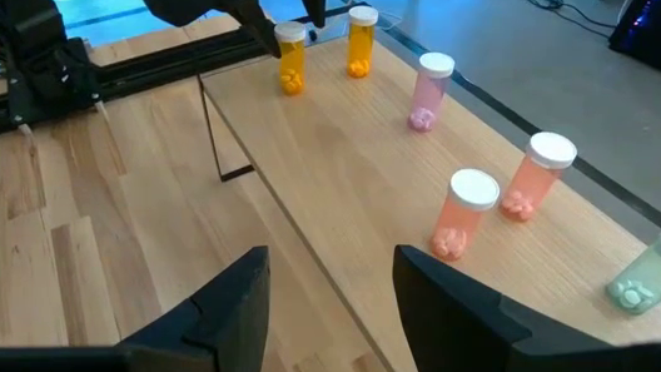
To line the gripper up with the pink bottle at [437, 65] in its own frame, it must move 3.7cm up.
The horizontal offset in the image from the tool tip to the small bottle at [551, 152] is 14.0cm right.
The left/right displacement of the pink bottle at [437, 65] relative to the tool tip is 9.3cm right.
